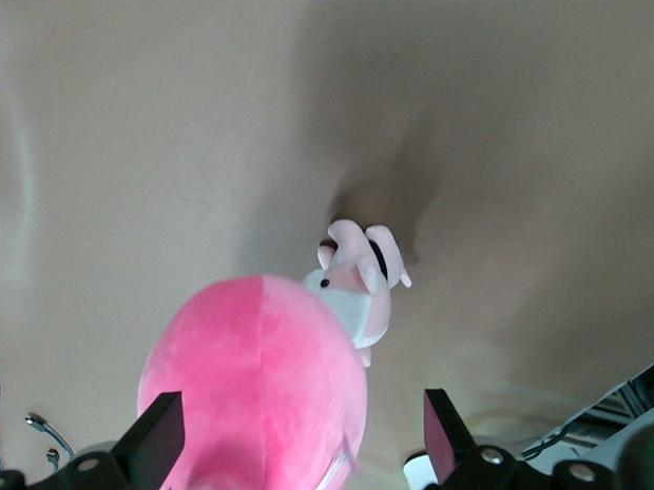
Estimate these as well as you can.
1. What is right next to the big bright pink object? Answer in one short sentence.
A small pale pink and white plush animal is right next to it.
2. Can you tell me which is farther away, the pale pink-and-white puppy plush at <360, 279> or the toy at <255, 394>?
Of the pale pink-and-white puppy plush at <360, 279> and the toy at <255, 394>, the more distant from the viewpoint is the pale pink-and-white puppy plush.
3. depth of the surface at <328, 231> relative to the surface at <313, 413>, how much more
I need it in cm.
From the viewpoint, the surface at <328, 231> is farther than the surface at <313, 413> by approximately 38.5 cm.
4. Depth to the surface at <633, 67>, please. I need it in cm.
The distance from the camera to the surface at <633, 67> is 44.2 cm.
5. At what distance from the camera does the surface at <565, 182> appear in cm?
From the lens, the surface at <565, 182> is about 52.7 cm away.
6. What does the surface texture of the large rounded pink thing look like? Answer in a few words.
Soft and fuzzy, with a seam
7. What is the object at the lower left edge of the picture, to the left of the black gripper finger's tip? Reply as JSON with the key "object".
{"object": "cable ends with metal connectors"}
